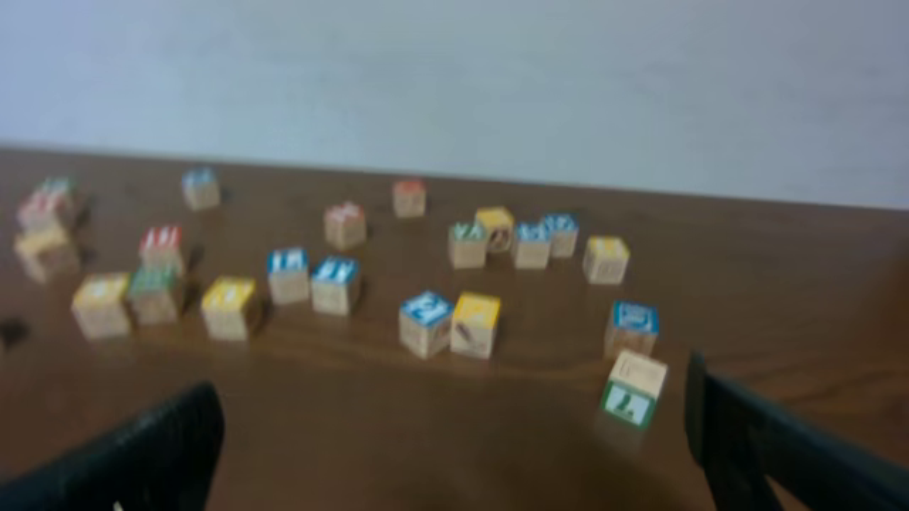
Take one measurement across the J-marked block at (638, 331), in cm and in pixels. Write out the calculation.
True size ~ 3.4 cm
Edges: (607, 329), (658, 333)
Size in pixels = sqrt((658 - 607)**2 + (333 - 329)**2) = 51 px
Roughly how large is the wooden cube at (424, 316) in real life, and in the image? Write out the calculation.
True size ~ 4.9 cm
Edges: (421, 358), (427, 291)
Size in pixels = sqrt((427 - 421)**2 + (358 - 291)**2) = 67 px
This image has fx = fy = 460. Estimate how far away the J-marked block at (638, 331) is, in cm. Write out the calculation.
Depth = focal length * true size / size in pixels = 460 * 3.4 / 51 = 30.7 cm
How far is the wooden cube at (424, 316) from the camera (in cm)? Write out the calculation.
Depth = focal length * true size / size in pixels = 460 * 4.9 / 67 = 33.6 cm
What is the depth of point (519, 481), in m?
0.255
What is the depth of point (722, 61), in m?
0.514
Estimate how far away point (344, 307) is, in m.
0.364
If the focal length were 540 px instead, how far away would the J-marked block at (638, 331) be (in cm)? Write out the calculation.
Depth = focal length * true size / size in pixels = 540 * 3.4 / 51 = 36.0 cm
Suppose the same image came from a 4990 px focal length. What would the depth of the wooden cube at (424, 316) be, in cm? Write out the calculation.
Depth = focal length * true size / size in pixels = 4990 * 4.9 / 67 = 364.9 cm
